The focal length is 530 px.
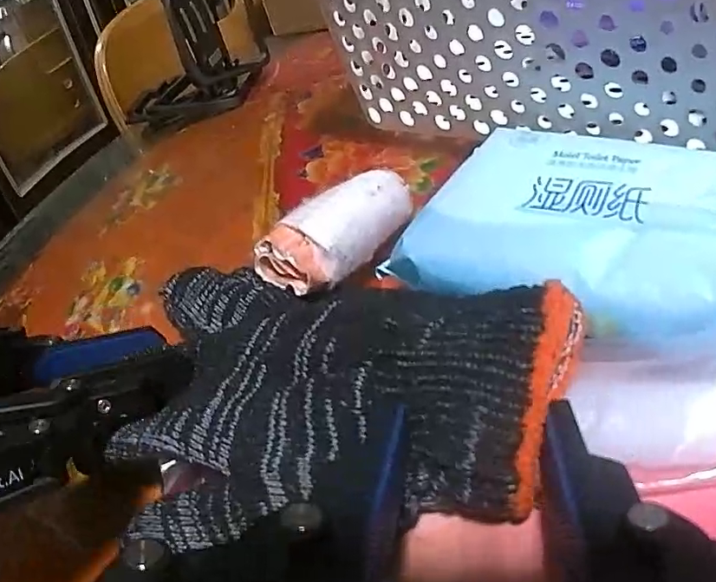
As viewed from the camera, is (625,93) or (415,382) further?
(625,93)

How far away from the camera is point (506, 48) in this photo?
0.661ft

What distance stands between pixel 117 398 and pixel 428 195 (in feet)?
0.555

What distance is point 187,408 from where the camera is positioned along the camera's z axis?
0.509ft

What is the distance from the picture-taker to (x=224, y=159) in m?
0.360

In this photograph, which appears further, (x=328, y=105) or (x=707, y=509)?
(x=328, y=105)

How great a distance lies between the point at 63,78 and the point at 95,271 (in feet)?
3.052

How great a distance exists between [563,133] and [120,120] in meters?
0.468

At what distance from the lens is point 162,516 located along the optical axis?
11.9 centimetres

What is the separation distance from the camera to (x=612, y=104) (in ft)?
0.612

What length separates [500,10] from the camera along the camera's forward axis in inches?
7.26

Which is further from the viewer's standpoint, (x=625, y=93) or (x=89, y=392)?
(x=625, y=93)

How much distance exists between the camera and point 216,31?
1.426 ft

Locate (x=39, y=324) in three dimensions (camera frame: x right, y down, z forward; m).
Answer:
(-0.204, 0.022, 0.293)

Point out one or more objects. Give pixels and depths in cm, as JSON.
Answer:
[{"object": "glove", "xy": [338, 374], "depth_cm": 14.5}, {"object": "wipes pack", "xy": [616, 236], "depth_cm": 14.8}]

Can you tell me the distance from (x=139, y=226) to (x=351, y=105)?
0.168 meters

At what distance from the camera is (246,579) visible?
0.069m

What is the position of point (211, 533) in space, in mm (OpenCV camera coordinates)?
(-37, 57, 115)
